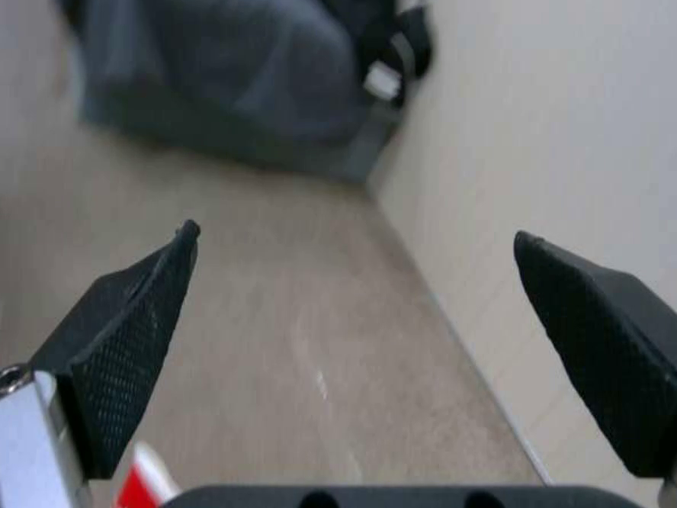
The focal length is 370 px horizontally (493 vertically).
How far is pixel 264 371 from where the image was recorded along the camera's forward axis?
0.491m

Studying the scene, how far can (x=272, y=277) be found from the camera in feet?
1.986

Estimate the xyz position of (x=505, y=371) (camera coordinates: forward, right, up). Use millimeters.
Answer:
(754, 334, -176)

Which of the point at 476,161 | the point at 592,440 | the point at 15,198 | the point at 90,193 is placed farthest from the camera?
the point at 476,161

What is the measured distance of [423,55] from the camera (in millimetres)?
901

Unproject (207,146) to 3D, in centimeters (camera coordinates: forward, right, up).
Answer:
(74.4, -26.2, 16.1)

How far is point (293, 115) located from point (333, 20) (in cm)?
16.3

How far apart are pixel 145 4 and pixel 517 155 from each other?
0.707 meters

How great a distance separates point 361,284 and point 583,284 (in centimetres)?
63.0

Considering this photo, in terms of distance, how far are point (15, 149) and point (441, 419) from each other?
0.691 meters

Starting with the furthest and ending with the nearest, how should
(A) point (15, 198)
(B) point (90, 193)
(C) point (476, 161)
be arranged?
(C) point (476, 161) > (B) point (90, 193) > (A) point (15, 198)

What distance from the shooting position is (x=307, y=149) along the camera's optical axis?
92.9cm

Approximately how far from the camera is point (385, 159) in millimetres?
1085

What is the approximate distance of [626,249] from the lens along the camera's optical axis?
0.619 m

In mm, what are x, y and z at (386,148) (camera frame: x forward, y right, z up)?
(1075, 136, 226)

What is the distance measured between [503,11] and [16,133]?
3.025 ft

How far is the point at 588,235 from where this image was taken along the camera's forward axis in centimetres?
66.3

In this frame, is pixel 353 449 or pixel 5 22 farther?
pixel 5 22

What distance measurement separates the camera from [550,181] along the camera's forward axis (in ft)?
2.373

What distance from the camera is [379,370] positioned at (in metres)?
0.601

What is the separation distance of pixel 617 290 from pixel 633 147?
27.42 inches

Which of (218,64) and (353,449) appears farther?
(218,64)

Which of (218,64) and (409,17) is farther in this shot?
(409,17)
